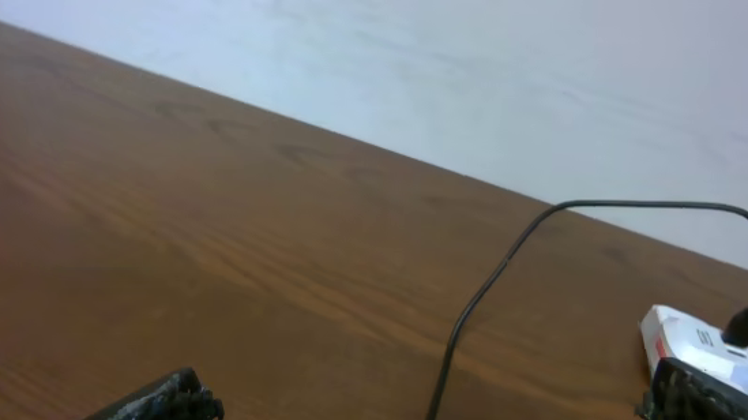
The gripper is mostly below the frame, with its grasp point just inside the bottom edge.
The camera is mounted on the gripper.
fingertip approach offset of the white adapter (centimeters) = 19
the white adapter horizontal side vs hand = right
